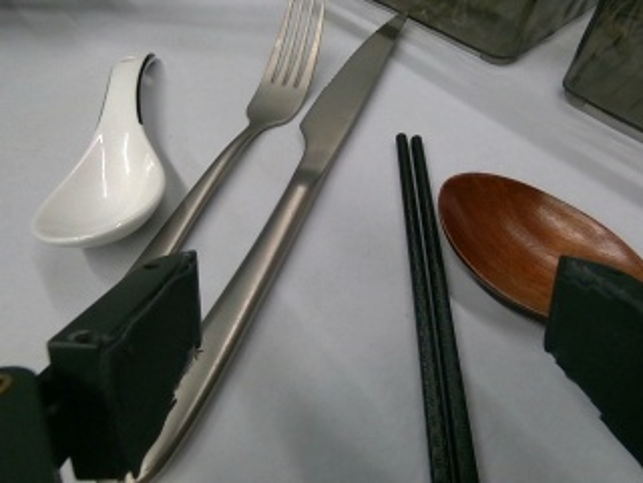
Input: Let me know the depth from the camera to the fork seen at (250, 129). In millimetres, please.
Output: It's about 183 millimetres away.
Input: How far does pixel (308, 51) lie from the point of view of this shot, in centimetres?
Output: It's roughly 21.2 centimetres from the lens.
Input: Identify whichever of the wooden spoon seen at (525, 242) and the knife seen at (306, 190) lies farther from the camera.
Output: The knife, I'd say.
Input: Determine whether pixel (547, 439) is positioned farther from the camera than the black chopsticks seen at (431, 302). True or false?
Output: false
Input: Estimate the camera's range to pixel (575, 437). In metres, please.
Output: Its depth is about 0.109 metres.
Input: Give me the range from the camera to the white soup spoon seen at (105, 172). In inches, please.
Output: Approximately 6.3 inches.
